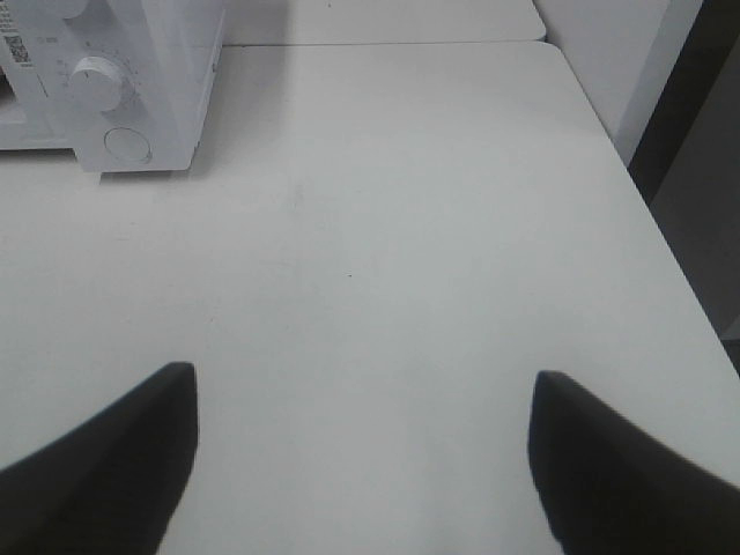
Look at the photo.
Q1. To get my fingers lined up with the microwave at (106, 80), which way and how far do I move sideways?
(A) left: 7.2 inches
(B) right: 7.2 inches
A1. (A)

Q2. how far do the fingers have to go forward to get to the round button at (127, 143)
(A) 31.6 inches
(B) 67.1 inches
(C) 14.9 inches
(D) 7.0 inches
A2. (C)

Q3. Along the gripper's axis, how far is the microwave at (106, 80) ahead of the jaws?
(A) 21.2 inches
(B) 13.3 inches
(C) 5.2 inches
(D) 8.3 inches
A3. (B)

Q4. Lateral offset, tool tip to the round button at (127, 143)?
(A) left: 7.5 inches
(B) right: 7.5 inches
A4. (A)

